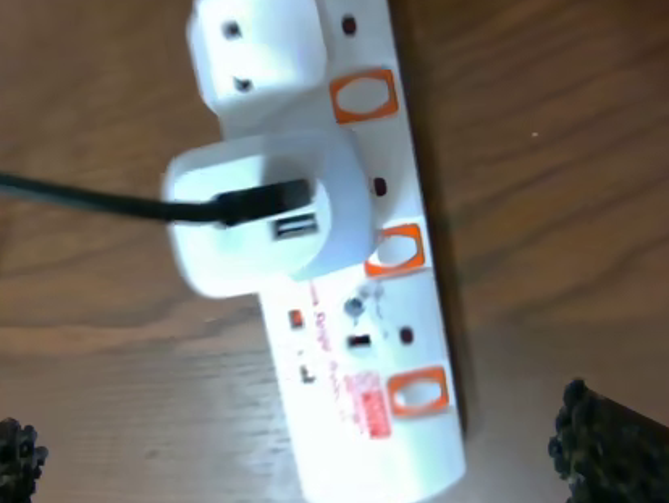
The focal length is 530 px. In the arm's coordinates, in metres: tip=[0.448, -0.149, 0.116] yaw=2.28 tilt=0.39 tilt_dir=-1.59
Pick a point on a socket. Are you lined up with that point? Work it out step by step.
Socket: pixel (383, 369)
Where the gripper would land: (355, 305)
Error right in the picture ≈ 0.011 m
Error up in the picture ≈ -0.024 m
Picture right, in the arm's axes = (cos(yaw), sin(yaw)) = (cos(2.28), sin(2.28)) = (-0.651, 0.759)
Picture up, in the arm's axes = (-sin(yaw), cos(yaw)) = (-0.759, -0.651)
Move = error right × picture right + error up × picture up = 0.011 × (-0.651, 0.759) + (-0.024) × (-0.759, -0.651) = (0.011, 0.024) m
New position = tip + move = (0.448, -0.149) + (0.011, 0.024) = (0.459, -0.125) m
Length of the move = √(0.011² + 0.024²) = 0.026 m
Lined up (within 0.02 m)? 0.026 ≥ 0.02, so no
